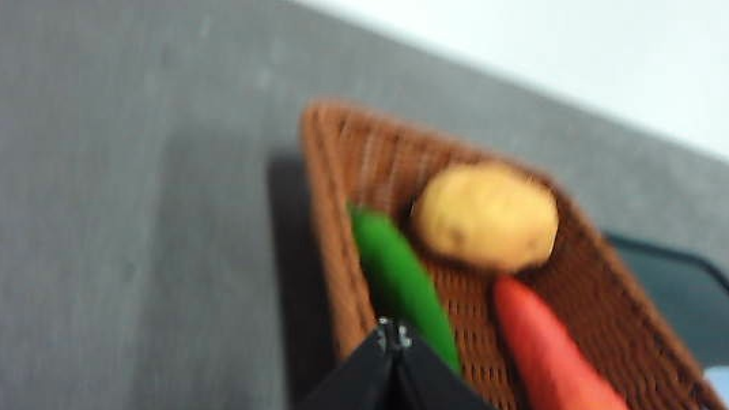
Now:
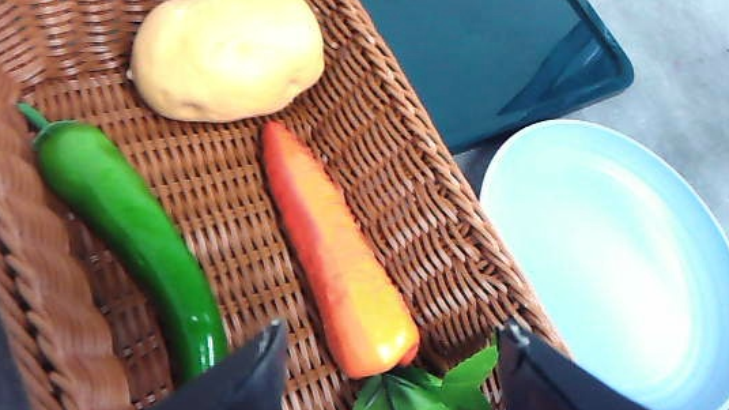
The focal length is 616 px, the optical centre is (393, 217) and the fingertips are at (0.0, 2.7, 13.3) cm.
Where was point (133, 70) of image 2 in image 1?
[418, 207]
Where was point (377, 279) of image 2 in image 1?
[606, 394]
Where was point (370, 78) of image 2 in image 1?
[594, 262]
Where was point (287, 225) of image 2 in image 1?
[512, 343]
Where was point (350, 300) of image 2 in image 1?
[580, 397]
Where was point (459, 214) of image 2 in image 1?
[681, 374]
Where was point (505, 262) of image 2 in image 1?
out of view
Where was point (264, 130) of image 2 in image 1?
[497, 278]
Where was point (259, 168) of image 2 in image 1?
[486, 306]
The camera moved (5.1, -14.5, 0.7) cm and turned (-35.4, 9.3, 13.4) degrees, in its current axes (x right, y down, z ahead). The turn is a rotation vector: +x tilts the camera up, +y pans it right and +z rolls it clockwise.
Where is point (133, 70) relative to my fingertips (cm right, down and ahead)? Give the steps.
In image 1: (418, 207)
Lens distortion: small
Corrected for the turn = (418, 207) rotated by (35.4, -9.3, -13.4) degrees = (251, -228)
Shift in y = -228 - 70 = -298 px
Pixels from centre = -228 - 217 = -445 px
Depth = (focal length * move down - pixels from centre * move ahead) / shift = (616 * (-14.5) - (-445) * 0.7) / (-298) = (-8932 - (-311.5)) / (-298) = -8620.5 / (-298) = 28.9 cm
Right of the camera = (x - centre x) * depth / focal length = (133 - 393) * 28.9 / 616 = -12.2 cm
Down from the camera = (y - centre y) * depth / focal length = (70 - 217) * 28.9 / 616 = -6.9 cm
From the fingertips = (right, down, depth) - fingertips = (-12.2, -6.9, 28.9) - (0.0, 2.7, 13.3) = (-12.2, -9.6, 15.6) cm
Between the fingers? no
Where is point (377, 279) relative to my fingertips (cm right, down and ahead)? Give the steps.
In image 1: (606, 394)
Lens distortion: small
Corrected for the turn = (606, 394) rotated by (35.4, -9.3, -13.4) degrees = (492, -40)
Shift in y = -40 - 279 = -319 px
Pixels from centre = -40 - 217 = -257 px
Depth = (focal length * move down - pixels from centre * move ahead) / shift = (616 * (-14.5) - (-257) * 0.7) / (-319) = (-8932 - (-179.9)) / (-319) = -8752.1 / (-319) = 27.4 cm
Right of the camera = (x - centre x) * depth / focal length = (377 - 393) * 27.4 / 616 = -0.7 cm
Down from the camera = (y - centre y) * depth / focal length = (279 - 217) * 27.4 / 616 = 2.8 cm
From the fingertips = (right, down, depth) - fingertips = (-0.7, 2.8, 27.4) - (0.0, 2.7, 13.3) = (-0.7, 0.1, 14.1) cm
Between the fingers? no
